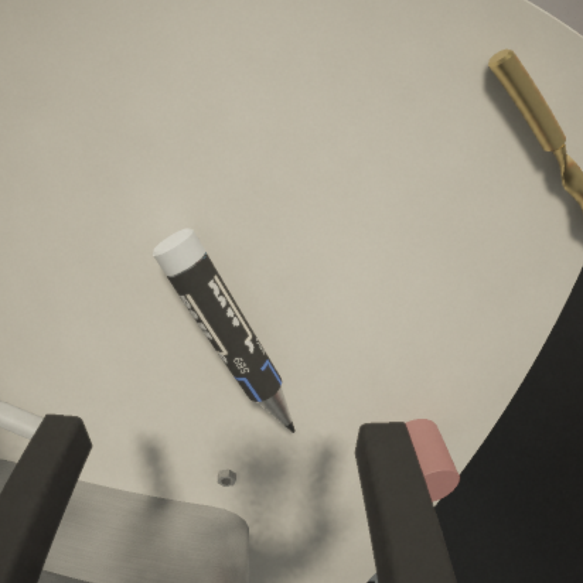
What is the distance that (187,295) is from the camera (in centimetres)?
13.3

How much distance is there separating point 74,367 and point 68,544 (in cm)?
10.4

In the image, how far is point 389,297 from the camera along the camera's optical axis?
0.16m

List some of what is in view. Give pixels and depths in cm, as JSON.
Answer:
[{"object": "cylinder", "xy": [433, 457], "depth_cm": 16.9}, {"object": "bin", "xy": [132, 562], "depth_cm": 16.6}, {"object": "plug", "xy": [13, 419], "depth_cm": 16.1}, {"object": "marker", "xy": [222, 320], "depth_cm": 13.9}, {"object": "nut", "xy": [227, 477], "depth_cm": 19.6}]

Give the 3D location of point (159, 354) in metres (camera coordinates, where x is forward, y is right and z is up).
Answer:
(0.162, -0.056, -0.026)

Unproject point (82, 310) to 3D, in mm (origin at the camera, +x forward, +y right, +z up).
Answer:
(149, -86, -6)

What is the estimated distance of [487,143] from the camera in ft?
0.43

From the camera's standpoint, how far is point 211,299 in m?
0.14

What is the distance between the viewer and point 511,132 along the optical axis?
0.424 ft

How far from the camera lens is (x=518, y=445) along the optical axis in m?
0.58

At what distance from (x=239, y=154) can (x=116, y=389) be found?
11.9 cm

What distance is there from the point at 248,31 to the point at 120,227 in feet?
0.27

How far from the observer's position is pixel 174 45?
10.9 centimetres

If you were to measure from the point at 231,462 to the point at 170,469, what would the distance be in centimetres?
3.6

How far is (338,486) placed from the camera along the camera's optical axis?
0.21 meters
